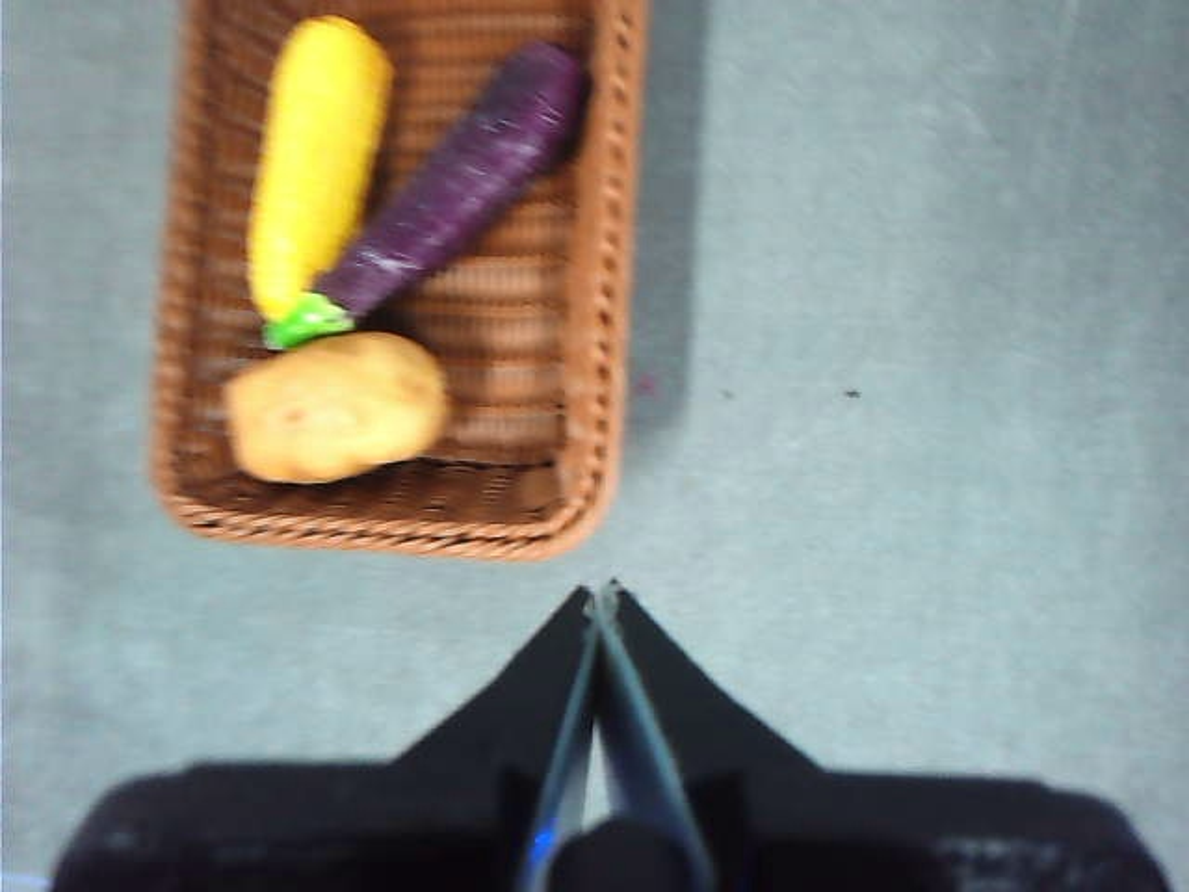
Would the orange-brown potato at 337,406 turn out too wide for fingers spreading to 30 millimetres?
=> Yes.
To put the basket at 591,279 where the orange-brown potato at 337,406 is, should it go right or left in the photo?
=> Left.
